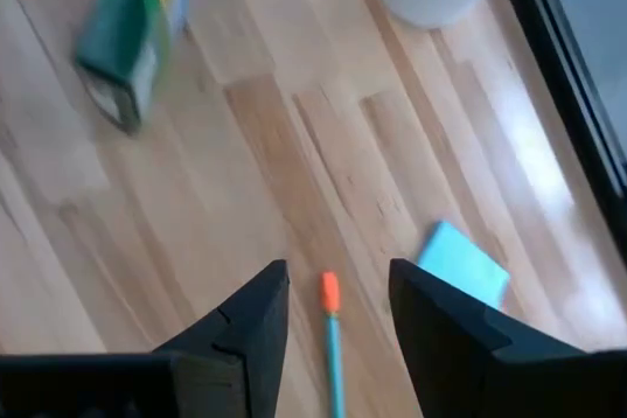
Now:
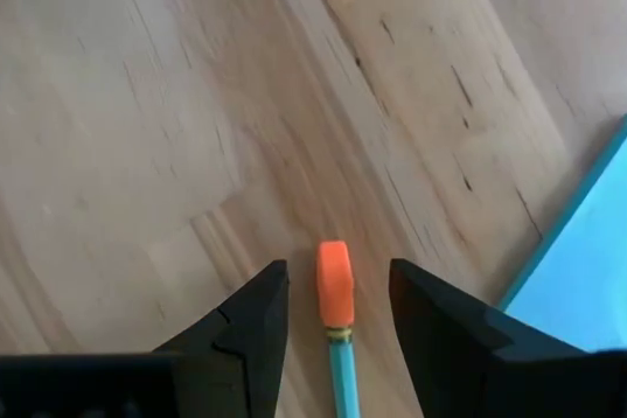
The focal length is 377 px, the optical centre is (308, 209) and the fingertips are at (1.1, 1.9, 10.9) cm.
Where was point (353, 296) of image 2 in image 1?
[335, 297]
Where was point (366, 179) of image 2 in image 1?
[339, 243]
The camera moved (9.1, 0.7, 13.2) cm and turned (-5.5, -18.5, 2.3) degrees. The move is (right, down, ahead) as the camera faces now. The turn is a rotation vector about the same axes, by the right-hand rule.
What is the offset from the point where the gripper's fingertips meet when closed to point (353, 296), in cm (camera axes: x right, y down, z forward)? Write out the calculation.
Match in image 1: (335, 297)
Lens distortion: small
Without the rotation = (335, 297) rotated by (5.5, 18.5, -2.3) degrees = (466, 261)
Disparity in x = 466 - 353 = 113 px
Pixels from centre = 466 - 308 = 158 px
Depth = (focal length * move right - pixels from centre * move ahead) / disparity = (377 * 9.1 - 158 * 13.2) / 113 = (3430.7 - 2085.6) / 113 = 1345.1 / 113 = 11.9 cm
Right of the camera = (x - centre x) * depth / focal length = (353 - 308) * 11.9 / 377 = 1.4 cm
Down from the camera = (y - centre y) * depth / focal length = (296 - 209) * 11.9 / 377 = 2.7 cm
From the fingertips = (right, down, depth) - fingertips = (1.4, 2.7, 11.9) - (1.1, 1.9, 10.9) = (0.3, 0.8, 1.0) cm
Between the fingers? maybe
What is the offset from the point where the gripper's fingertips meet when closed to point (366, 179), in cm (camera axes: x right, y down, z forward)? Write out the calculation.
Match in image 1: (339, 243)
Lens distortion: small
Without the rotation = (339, 243) rotated by (5.5, 18.5, -2.3) degrees = (470, 204)
Disparity in x = 470 - 366 = 104 px
Pixels from centre = 470 - 308 = 162 px
Depth = (focal length * move right - pixels from centre * move ahead) / disparity = (377 * 9.1 - 162 * 13.2) / 104 = (3430.7 - 2138.4) / 104 = 1292.3 / 104 = 12.4 cm
Right of the camera = (x - centre x) * depth / focal length = (366 - 308) * 12.4 / 377 = 1.9 cm
Down from the camera = (y - centre y) * depth / focal length = (179 - 209) * 12.4 / 377 = -1.0 cm
From the fingertips = (right, down, depth) - fingertips = (1.9, -1.0, 12.4) - (1.1, 1.9, 10.9) = (0.8, -2.9, 1.5) cm
Between the fingers? no
